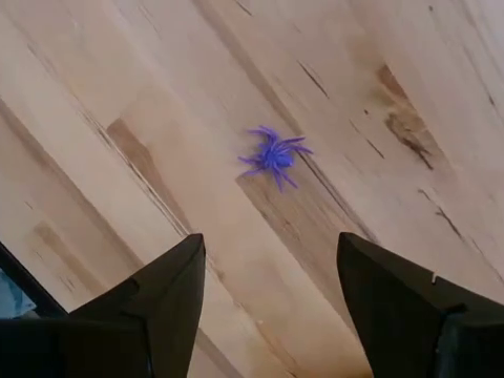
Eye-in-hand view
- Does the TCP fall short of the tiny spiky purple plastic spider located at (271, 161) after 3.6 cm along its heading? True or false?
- true
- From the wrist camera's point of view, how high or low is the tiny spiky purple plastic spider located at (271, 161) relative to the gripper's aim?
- up by 0.9 cm
